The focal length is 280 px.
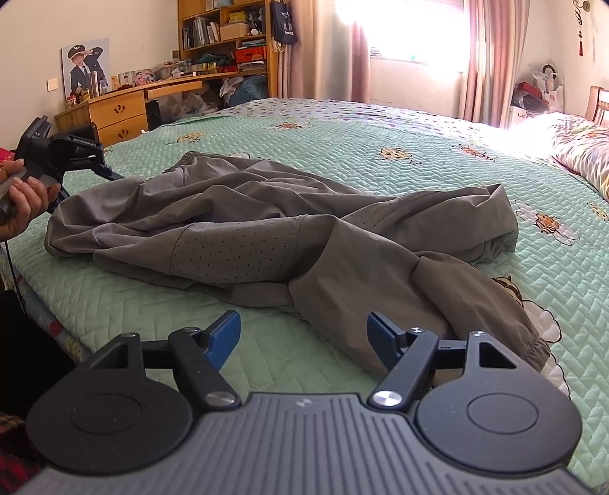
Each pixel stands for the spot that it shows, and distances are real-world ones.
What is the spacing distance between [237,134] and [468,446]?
0.84 meters

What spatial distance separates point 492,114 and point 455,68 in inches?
20.59

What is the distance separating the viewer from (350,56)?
1978mm

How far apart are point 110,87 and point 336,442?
2.36 meters

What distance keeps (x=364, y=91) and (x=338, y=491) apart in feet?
8.43

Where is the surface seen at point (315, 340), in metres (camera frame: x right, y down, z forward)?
(0.007, 0.067, 0.198)

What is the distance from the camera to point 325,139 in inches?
27.11

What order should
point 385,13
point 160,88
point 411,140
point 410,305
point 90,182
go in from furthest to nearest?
point 385,13
point 160,88
point 411,140
point 90,182
point 410,305

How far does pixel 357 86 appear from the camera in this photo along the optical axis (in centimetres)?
214.6

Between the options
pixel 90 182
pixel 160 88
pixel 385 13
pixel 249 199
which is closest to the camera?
pixel 249 199

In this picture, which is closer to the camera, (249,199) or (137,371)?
(137,371)

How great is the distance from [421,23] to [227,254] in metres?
2.81

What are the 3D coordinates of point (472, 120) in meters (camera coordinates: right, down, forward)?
(1.432, -1.094, 1.961)

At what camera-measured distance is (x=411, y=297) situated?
226 mm

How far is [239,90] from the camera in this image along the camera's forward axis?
215.5 centimetres

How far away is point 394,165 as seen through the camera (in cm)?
52.1

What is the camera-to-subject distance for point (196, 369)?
0.220ft

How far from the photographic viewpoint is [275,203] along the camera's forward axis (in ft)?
1.07

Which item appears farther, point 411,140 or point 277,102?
point 277,102

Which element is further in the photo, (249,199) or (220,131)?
(220,131)

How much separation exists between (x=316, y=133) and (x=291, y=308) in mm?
649

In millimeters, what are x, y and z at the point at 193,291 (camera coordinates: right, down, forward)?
(-100, 39, 237)

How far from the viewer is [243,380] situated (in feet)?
0.56
